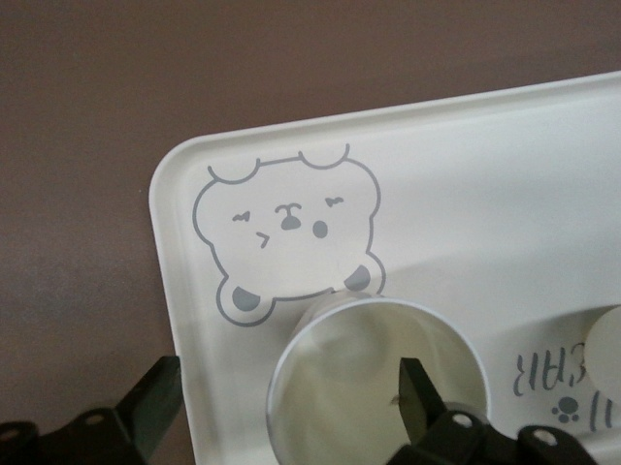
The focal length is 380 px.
### the depth at the tray @ (x=485, y=194)?
A) 0.111 m
B) 0.213 m
B)

### Estimate how far the tray @ (x=485, y=194) lies from the spot at pixel (x=536, y=202) in the physical scene.
A) 0.030 m
B) 0.014 m
A)

### distance from camera to the spot at pixel (x=196, y=427)?
A) 0.104 m
B) 0.201 m
C) 0.753 m
D) 0.389 m
B)

### How far back from the lens is the spot at pixel (x=360, y=127)?
A) 0.107 m
B) 0.411 m
C) 0.209 m
C)

### what's the real distance the spot at pixel (x=196, y=427) to the spot at pixel (x=427, y=188)
A) 0.768 m
B) 0.374 m
C) 1.576 m
D) 0.182 m
D)

### what is distance of the spot at pixel (x=53, y=391) to the camera
A) 0.204 m
B) 0.135 m
A)

### Give me the range from the camera to the spot at pixel (x=415, y=112).
A) 0.121 m
B) 0.208 m
C) 0.616 m
D) 0.358 m
B)

